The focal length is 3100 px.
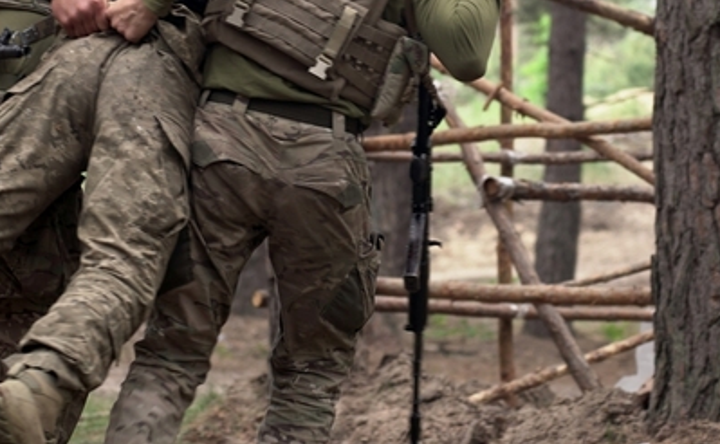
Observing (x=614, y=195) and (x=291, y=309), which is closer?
(x=291, y=309)

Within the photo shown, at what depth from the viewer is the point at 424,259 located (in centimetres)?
891

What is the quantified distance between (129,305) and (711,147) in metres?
5.77

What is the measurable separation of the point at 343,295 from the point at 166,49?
28.7 inches

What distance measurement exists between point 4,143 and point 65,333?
2.90 ft

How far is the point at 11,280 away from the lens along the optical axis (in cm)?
769

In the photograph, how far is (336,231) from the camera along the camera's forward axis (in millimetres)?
7230

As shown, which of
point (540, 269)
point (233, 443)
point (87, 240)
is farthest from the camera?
point (540, 269)

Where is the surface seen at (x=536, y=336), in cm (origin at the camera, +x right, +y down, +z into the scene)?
(155, 100, 2734)

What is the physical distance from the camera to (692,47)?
12167 millimetres

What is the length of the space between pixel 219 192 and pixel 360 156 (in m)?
0.48

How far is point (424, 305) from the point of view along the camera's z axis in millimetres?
9152

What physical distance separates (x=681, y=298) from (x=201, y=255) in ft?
17.4

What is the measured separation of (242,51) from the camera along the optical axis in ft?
23.7

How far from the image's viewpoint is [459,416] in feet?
46.9

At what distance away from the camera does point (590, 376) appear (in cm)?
1466

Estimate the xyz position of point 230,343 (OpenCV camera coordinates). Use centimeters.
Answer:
(-106, 100, 2544)

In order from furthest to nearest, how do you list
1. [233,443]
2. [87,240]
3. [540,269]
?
[540,269], [233,443], [87,240]

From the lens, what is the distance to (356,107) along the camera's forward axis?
292 inches

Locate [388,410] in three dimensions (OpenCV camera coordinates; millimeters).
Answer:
(134, 883, 14578)

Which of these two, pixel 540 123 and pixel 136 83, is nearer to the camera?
pixel 136 83

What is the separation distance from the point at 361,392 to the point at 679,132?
356cm
